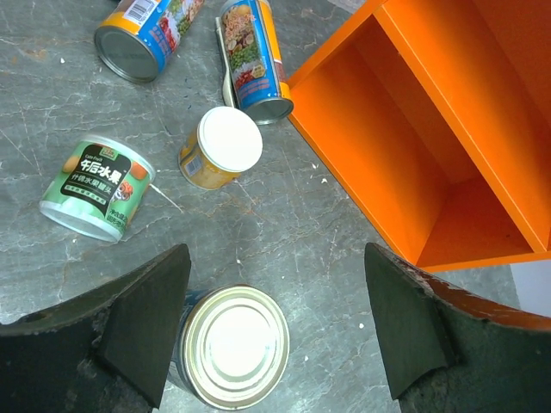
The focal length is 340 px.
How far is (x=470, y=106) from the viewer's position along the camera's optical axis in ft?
1.187

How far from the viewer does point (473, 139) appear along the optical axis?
343mm

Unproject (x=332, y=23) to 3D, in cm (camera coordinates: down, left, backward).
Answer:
(-32.3, -9.2, -59.0)

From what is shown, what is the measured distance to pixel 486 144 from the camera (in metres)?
0.358

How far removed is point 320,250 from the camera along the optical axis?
440 mm

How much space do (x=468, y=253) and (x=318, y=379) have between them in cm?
26.2

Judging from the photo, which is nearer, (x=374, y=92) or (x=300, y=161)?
(x=300, y=161)

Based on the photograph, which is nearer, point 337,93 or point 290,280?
point 290,280

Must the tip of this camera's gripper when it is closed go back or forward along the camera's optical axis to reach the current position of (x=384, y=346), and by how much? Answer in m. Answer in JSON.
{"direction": "back", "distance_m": 0.029}

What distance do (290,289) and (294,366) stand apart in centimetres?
8.4

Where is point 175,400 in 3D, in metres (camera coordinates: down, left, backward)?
(0.177, 0.096, -0.302)

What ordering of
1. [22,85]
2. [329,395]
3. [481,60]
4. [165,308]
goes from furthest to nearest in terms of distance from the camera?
[481,60] > [329,395] > [22,85] > [165,308]

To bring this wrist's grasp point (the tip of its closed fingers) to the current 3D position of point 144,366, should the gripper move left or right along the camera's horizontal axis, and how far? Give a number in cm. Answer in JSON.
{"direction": "left", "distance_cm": 3.9}

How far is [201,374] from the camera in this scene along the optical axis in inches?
8.60

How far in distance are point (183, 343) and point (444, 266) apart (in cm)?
39.2

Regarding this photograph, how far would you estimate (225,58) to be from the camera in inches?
16.55

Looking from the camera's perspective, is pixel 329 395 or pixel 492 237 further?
pixel 492 237

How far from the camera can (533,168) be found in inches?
16.39

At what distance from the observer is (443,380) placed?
2.98 inches

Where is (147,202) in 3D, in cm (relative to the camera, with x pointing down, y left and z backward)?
(-0.3, 13.3, -33.6)

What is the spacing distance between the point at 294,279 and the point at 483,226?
29.1cm

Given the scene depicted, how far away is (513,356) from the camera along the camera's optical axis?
0.052m

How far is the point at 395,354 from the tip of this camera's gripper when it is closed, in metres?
0.064

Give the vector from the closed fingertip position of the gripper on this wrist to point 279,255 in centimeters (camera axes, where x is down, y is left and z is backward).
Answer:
(4.1, -0.1, -25.4)

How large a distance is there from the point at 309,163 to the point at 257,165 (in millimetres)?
85

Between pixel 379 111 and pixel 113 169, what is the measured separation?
45.2 cm

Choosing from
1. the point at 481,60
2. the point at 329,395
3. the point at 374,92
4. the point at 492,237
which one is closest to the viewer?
the point at 329,395
